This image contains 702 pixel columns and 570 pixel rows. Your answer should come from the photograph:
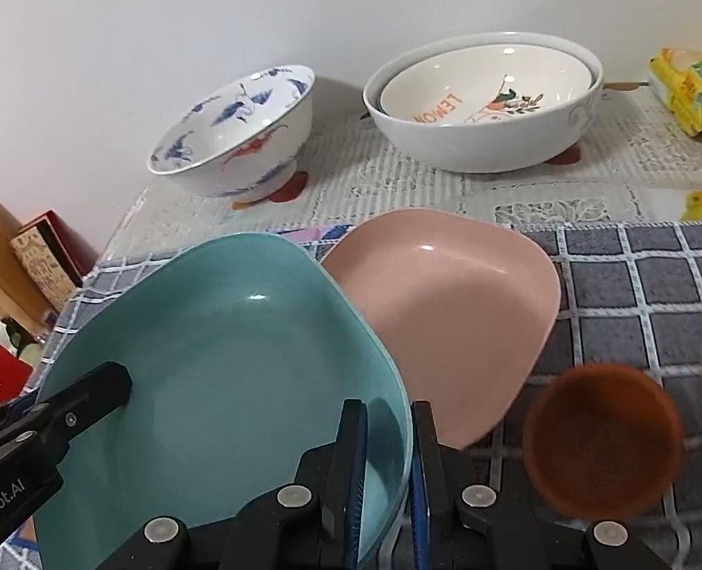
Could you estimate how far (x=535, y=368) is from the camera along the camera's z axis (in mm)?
204

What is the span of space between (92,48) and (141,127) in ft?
0.457

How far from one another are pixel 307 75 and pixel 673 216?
33.7 centimetres

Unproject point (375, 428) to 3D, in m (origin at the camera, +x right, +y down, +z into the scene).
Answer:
(0.007, 0.042, 0.120)

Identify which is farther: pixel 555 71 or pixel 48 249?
pixel 48 249

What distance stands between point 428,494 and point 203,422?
0.363 feet

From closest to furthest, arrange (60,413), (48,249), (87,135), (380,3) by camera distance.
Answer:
(60,413) → (380,3) → (87,135) → (48,249)

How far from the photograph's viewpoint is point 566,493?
0.474 ft

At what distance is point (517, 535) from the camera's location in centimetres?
6.1

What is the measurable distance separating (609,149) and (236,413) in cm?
33.1

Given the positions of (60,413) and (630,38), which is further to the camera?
(630,38)

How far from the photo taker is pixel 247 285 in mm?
178

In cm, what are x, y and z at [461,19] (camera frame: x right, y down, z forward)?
(10.4, -26.8, 35.9)

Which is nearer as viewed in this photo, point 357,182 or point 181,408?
point 181,408

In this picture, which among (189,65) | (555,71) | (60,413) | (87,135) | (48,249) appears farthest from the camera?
(48,249)

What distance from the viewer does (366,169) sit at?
374mm

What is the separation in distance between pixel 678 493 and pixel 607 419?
0.175 feet

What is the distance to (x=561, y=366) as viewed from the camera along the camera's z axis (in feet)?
0.653

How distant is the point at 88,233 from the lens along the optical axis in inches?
26.83

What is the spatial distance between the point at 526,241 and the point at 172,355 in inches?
7.44

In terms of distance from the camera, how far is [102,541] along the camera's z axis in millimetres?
122

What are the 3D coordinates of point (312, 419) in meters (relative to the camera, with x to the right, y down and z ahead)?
(-0.014, 0.046, 0.140)

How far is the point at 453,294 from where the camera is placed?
241mm
